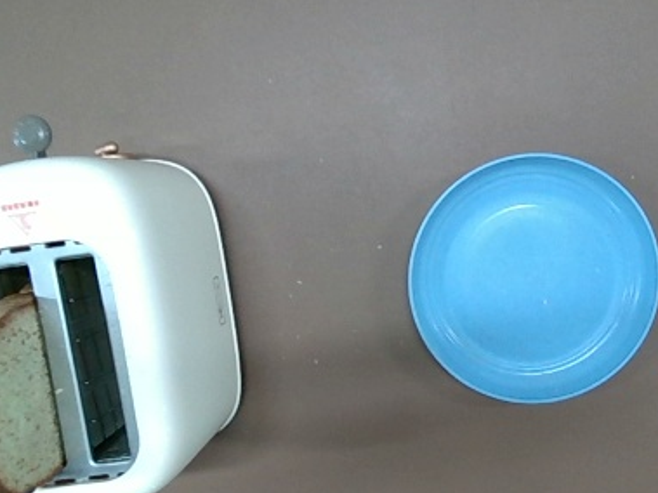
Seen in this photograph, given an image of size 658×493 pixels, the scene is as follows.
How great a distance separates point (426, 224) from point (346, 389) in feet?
0.514

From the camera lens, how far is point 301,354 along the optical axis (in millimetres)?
568

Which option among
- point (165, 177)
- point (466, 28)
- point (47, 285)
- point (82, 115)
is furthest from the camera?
point (82, 115)

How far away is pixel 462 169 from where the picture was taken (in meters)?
0.539

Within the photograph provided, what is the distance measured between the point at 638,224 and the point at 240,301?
0.327 meters

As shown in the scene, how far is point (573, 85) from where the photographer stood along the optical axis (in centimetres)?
52.3

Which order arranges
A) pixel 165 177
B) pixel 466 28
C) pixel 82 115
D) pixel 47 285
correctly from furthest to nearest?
1. pixel 82 115
2. pixel 466 28
3. pixel 165 177
4. pixel 47 285

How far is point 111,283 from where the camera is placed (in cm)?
41.4

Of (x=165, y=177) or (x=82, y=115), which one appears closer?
(x=165, y=177)

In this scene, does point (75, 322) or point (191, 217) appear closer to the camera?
point (75, 322)

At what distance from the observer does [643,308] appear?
0.512 m

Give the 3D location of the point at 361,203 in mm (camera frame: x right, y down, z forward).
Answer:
(28, -34, 552)

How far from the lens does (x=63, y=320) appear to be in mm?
423

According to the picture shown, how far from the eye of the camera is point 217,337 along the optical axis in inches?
20.30

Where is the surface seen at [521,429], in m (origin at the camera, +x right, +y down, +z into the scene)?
(0.163, 0.155, 0.549)

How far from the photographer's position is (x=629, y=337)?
0.515 meters

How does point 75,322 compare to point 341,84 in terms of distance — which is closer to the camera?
point 75,322

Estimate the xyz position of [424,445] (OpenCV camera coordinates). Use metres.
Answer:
(0.081, 0.169, 0.561)

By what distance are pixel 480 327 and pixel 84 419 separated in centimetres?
30.0

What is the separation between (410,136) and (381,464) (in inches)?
10.90

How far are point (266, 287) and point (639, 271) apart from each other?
303 mm

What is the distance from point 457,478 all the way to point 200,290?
0.269 meters

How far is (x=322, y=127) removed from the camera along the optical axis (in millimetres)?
551
